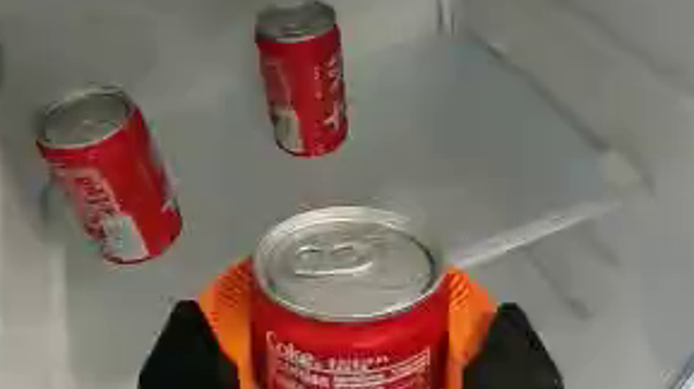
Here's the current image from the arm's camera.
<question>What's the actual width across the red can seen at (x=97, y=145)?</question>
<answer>5.3 cm.</answer>
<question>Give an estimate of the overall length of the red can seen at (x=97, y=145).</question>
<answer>10.6 cm.</answer>
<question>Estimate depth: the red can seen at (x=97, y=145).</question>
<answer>30.4 cm.</answer>
